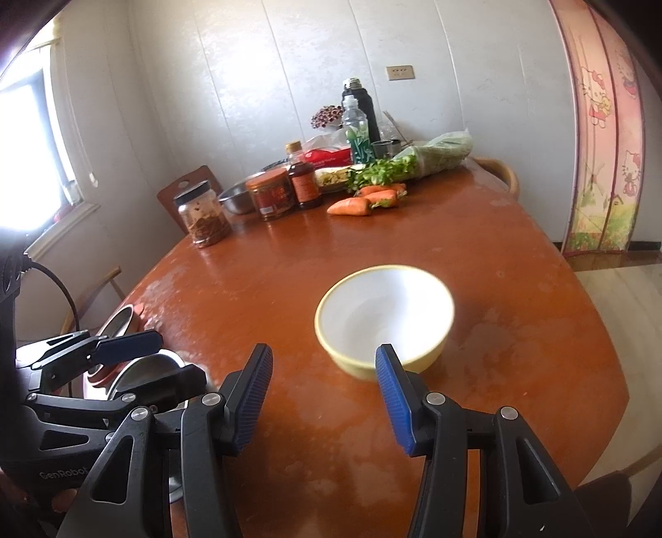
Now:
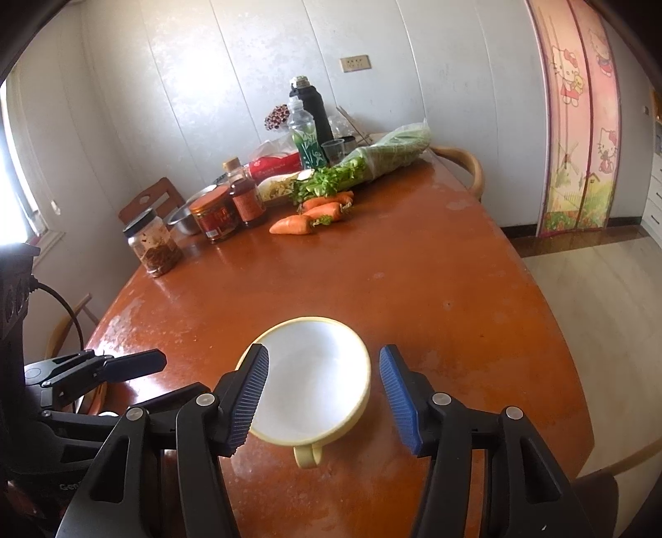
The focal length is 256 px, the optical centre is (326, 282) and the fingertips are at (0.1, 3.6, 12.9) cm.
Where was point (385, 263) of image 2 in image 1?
[441, 240]
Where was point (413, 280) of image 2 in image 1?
[467, 254]
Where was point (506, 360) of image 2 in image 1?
[552, 319]
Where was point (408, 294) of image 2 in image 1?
[464, 264]
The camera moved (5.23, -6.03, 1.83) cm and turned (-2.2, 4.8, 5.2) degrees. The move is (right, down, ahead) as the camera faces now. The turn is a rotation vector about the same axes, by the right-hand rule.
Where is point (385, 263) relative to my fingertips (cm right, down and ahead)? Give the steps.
Same point in image 1: (441, 240)
Lens distortion: too large to triangulate
Estimated depth: about 32.2 cm
Right of the camera: about 7.6 cm
Down from the camera: about -2.5 cm
From the fingertips = (right, down, depth) - fingertips = (7.6, -2.5, 32.2) - (0.1, 3.6, 12.9) = (7.5, -6.1, 19.3) cm
Would closing now pinch that exact spot? no
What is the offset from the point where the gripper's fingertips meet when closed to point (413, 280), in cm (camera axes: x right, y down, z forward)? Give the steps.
Same point in image 1: (467, 254)
Lens distortion: too large to triangulate
Estimated depth: about 28.9 cm
Right of the camera: about 10.2 cm
Down from the camera: about -0.3 cm
From the fingertips = (right, down, depth) - fingertips = (10.2, -0.3, 28.9) - (0.1, 3.6, 12.9) = (10.1, -3.9, 16.0) cm
Would closing now pinch that exact spot? no
